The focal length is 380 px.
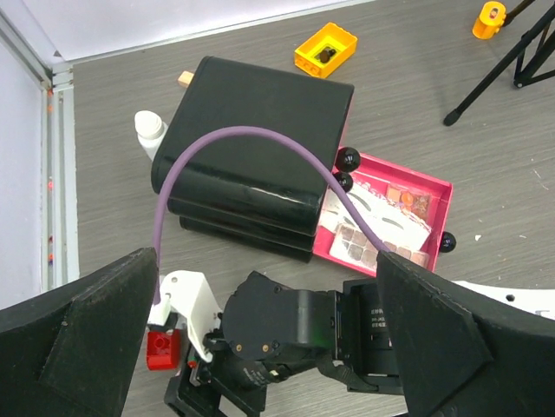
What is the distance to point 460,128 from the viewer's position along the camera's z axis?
62.7 centimetres

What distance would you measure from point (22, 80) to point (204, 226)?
46.2cm

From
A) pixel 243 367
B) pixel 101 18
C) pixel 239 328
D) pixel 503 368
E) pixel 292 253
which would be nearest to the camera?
pixel 503 368

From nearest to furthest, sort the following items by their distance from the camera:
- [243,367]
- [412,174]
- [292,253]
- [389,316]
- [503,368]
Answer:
1. [503,368]
2. [389,316]
3. [243,367]
4. [292,253]
5. [412,174]

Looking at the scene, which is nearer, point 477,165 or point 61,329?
point 61,329

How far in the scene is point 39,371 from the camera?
73 millimetres

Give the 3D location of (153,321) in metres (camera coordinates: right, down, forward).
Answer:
(-0.101, 0.093, 0.304)

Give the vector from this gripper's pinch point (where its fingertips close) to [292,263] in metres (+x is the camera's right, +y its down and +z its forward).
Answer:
(0.027, 0.061, 0.397)

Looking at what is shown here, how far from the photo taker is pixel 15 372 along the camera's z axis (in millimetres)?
66

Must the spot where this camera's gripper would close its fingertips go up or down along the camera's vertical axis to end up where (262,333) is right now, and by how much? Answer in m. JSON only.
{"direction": "down", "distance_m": 0.063}

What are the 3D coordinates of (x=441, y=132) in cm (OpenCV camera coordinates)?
(27.3, -12.6, 62.5)

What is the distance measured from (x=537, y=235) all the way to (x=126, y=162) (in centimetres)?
64.9

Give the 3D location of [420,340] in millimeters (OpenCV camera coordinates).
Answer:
(40, 37, 106)

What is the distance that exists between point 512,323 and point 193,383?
0.292 meters

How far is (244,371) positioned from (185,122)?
0.886ft

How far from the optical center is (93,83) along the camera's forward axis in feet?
2.269

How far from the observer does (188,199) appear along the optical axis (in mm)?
419

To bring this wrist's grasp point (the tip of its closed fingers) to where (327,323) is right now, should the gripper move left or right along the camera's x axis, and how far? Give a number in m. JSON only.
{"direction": "right", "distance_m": 0.039}

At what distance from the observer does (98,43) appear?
2.345 feet

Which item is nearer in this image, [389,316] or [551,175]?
[389,316]

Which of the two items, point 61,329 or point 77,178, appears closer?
point 61,329

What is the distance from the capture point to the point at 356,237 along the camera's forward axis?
53.6cm

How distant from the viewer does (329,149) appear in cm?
40.6

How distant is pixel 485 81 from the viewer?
559 mm

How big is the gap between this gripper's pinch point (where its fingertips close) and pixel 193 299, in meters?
0.177

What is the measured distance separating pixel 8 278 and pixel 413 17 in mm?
823

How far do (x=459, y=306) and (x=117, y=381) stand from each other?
0.318ft
